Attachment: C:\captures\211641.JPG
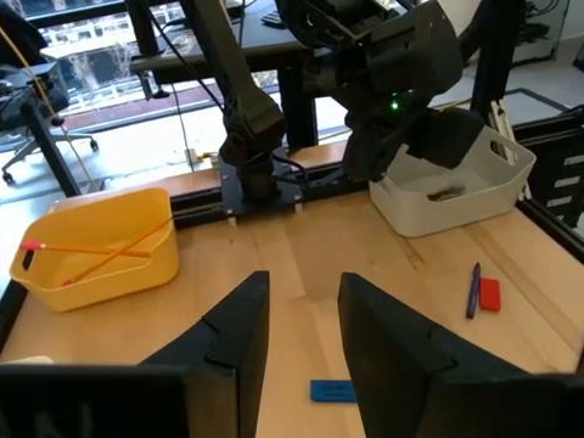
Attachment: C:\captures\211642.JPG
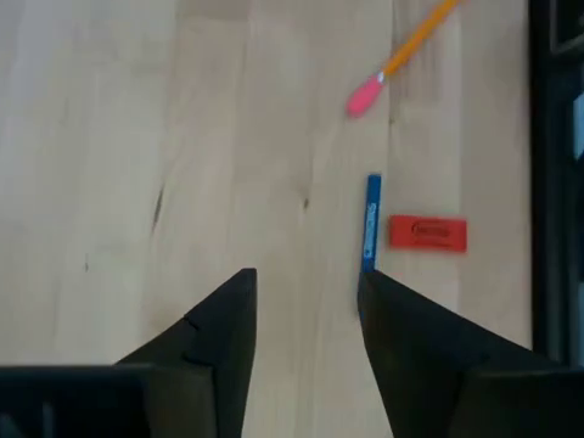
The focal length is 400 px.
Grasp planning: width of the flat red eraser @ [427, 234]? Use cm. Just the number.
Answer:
2.1
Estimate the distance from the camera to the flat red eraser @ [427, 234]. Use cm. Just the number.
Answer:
23.7
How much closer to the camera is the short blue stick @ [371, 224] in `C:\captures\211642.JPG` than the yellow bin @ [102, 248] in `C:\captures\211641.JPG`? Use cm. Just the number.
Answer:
37.2
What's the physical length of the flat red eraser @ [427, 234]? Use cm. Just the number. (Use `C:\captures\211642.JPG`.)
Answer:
5.0
